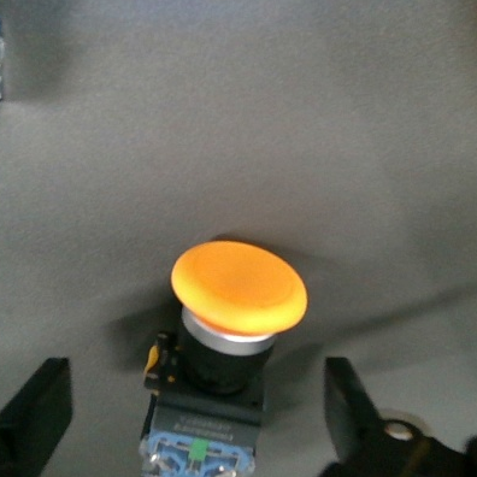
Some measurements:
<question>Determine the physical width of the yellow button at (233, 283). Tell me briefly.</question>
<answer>The yellow button at (233, 283): about 37 mm.</answer>
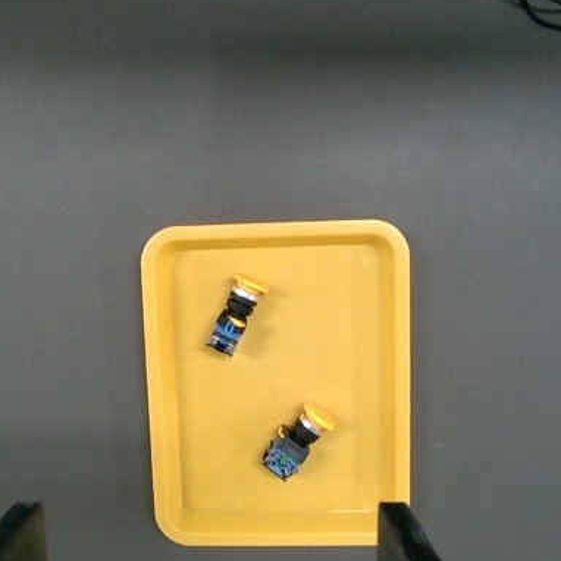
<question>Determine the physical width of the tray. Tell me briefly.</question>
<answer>The tray: about 264 mm.</answer>
